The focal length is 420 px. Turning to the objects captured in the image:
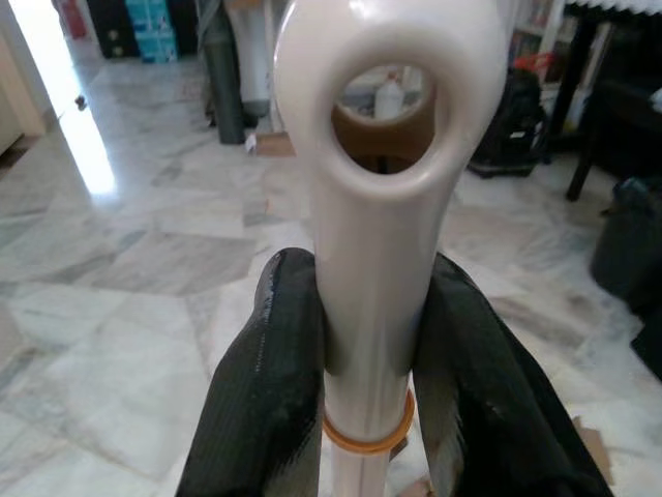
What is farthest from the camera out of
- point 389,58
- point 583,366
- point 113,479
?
point 583,366

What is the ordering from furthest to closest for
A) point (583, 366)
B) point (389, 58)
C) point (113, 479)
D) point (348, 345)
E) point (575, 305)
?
1. point (575, 305)
2. point (583, 366)
3. point (113, 479)
4. point (348, 345)
5. point (389, 58)

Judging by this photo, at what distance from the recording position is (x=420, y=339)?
87mm

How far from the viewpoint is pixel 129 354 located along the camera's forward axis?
99.4 cm

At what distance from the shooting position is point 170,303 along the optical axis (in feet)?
3.712

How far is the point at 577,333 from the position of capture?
1.061 m

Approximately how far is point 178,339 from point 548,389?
3.529ft

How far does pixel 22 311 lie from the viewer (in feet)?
3.631

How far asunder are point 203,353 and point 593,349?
0.939 meters

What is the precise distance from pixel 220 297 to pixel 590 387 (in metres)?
0.921

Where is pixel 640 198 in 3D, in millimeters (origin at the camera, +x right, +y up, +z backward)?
(798, 130, -1102)

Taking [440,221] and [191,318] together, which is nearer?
[440,221]

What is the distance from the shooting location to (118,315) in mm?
1095

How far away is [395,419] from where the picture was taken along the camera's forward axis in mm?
104

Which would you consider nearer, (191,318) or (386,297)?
(386,297)

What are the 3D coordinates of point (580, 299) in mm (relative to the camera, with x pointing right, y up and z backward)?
(676, -142, -1161)

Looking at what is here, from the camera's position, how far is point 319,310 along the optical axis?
3.02 inches

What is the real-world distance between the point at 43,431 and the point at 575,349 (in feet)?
3.914

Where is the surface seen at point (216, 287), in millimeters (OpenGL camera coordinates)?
(-334, -110, -1186)

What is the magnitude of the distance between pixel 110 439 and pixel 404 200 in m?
0.987

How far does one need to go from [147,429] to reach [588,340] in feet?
3.405

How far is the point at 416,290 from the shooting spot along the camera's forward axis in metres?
0.074
